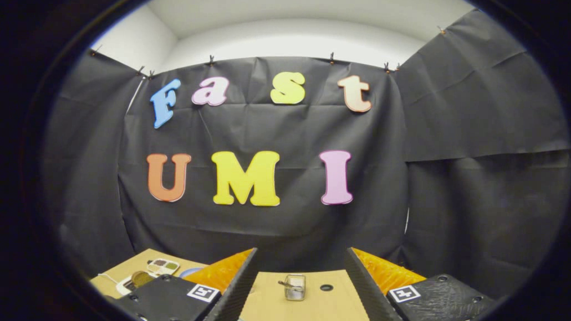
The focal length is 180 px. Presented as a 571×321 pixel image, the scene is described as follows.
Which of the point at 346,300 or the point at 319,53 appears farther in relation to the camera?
the point at 319,53

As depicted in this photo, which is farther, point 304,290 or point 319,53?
point 319,53

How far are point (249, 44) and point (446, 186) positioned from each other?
1552 mm

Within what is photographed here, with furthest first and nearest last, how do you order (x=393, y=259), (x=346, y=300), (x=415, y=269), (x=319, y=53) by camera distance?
(x=319, y=53) → (x=393, y=259) → (x=415, y=269) → (x=346, y=300)

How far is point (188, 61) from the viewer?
3.342 feet

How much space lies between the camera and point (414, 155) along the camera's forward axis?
0.758m

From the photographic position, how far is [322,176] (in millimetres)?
887

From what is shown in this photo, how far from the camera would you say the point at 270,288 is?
1.859ft

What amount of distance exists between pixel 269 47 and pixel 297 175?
101.6cm

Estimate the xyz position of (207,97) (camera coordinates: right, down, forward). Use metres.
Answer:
(-0.484, -0.445, 0.952)

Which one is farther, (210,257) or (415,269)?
(210,257)

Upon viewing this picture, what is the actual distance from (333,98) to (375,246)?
0.999 metres

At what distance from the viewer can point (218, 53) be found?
1006 millimetres

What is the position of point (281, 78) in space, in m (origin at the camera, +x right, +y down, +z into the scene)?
(-0.038, -0.556, 0.956)

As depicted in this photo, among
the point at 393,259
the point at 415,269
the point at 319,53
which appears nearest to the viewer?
the point at 415,269

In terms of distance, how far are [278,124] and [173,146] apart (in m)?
0.650

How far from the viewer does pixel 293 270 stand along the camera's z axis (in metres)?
0.827

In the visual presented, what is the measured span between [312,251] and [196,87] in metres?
1.336

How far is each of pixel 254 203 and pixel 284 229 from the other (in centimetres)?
22.0

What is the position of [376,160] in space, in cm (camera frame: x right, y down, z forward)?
(48.4, -0.4, 86.8)

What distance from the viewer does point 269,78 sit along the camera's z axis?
0.960 m

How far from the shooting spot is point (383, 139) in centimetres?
86.6

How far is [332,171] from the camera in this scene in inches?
34.73
